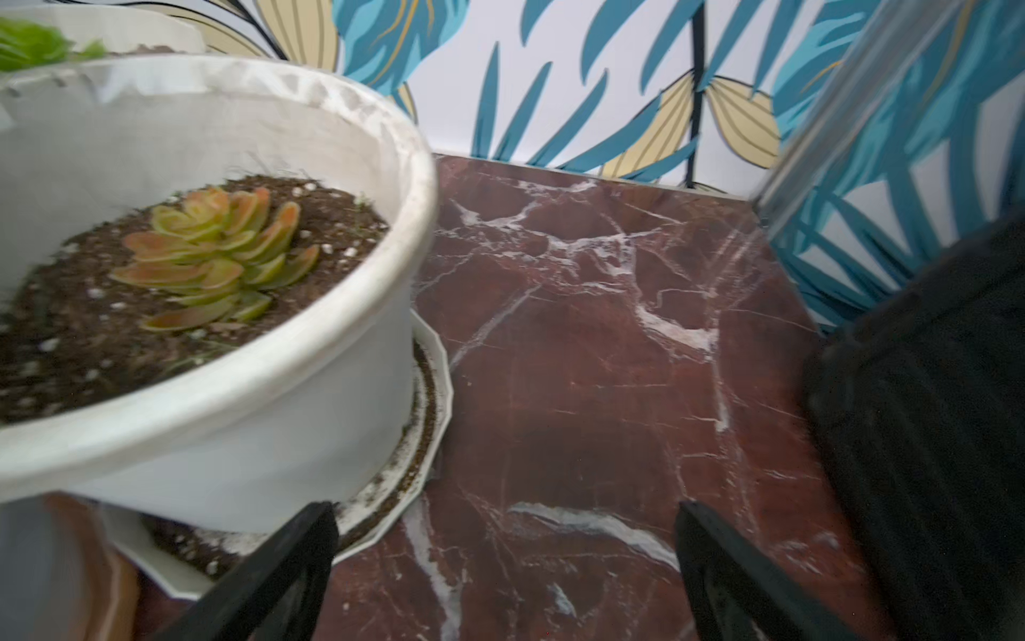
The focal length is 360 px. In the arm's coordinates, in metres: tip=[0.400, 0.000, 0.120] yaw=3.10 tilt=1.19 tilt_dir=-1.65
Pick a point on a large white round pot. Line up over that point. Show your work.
Large white round pot: pixel (272, 430)
Where the gripper would land: (479, 582)
Offset right in the image ~ -0.066 m
Offset up in the image ~ 0.018 m
Image right, in the arm's axes = (cos(yaw), sin(yaw)) = (cos(3.10), sin(3.10)) = (-0.999, 0.042)
Image up, in the arm's axes = (-sin(yaw), cos(yaw)) = (-0.042, -0.999)
Move = offset right * image right + offset up * image up = -0.066 * (-0.999, 0.042) + 0.018 * (-0.042, -0.999) = (0.065, -0.021) m
New position = tip + move = (0.400, 0.000) + (0.065, -0.021) = (0.465, -0.021) m
Distance to move = sqrt(0.065**2 + (-0.021)**2) = 0.068 m
Already lined up (within 0.02 m)? 0.068 >= 0.02, so no
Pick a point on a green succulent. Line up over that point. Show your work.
Green succulent: pixel (208, 255)
Where the gripper would land: (479, 582)
Offset right in the image ~ -0.103 m
Offset up in the image ~ 0.068 m
Image right, in the arm's axes = (cos(yaw), sin(yaw)) = (cos(3.10), sin(3.10)) = (-0.999, 0.042)
Image up, in the arm's axes = (-sin(yaw), cos(yaw)) = (-0.042, -0.999)
Move = offset right * image right + offset up * image up = -0.103 * (-0.999, 0.042) + 0.068 * (-0.042, -0.999) = (0.100, -0.072) m
New position = tip + move = (0.400, 0.000) + (0.100, -0.072) = (0.500, -0.072) m
Distance to move = sqrt(0.100**2 + (-0.072)**2) = 0.123 m
Already lined up (within 0.02 m)? 0.123 >= 0.02, so no
